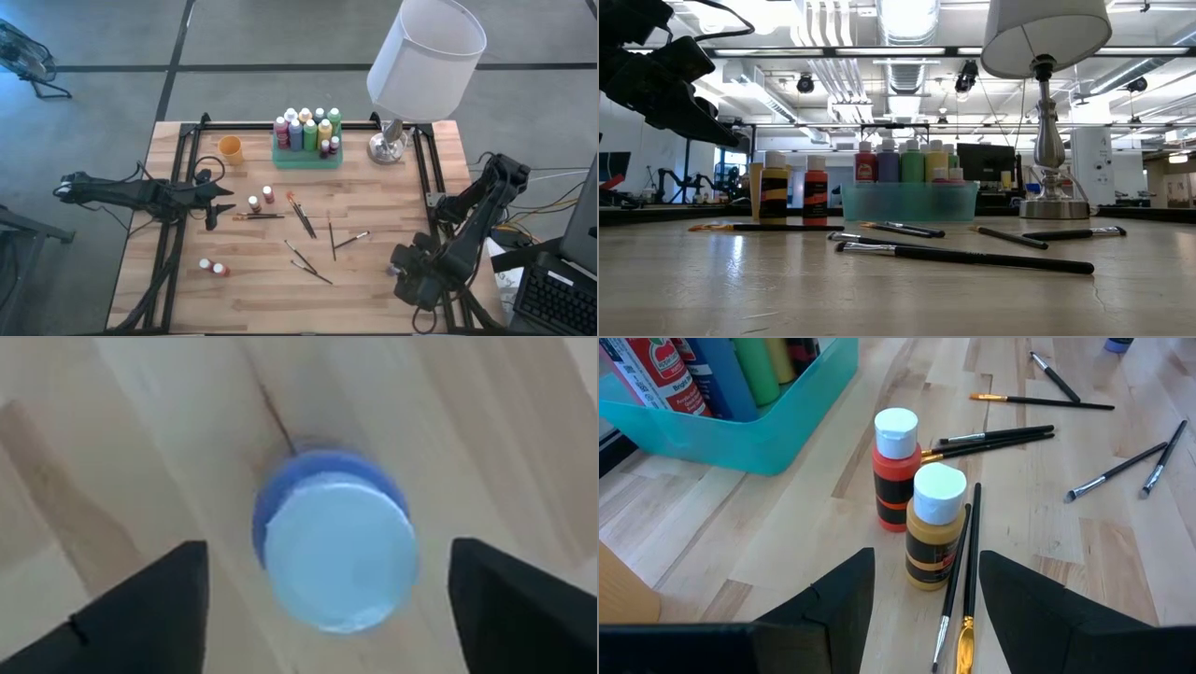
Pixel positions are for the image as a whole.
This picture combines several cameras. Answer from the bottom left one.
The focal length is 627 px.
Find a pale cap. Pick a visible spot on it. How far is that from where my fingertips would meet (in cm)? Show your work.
Where the fingertips would meet: at (342, 570), depth: about 10.9 cm
Pale cap: at (333, 551), depth: about 11.1 cm
Ahead = object depth - fingertip depth = 11.1 - 10.9 = 0.2 cm
Right of the fingertips: about -0.1 cm
Down from the fingertips: about -0.3 cm
Distance = sqrt(ahead^2 + right^2 + down^2) = sqrt(0.2^2 + (-0.1)^2 + (-0.3)^2) = 0.4 cm
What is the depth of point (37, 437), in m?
0.194
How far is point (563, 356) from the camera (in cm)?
18.8
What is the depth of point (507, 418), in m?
0.190
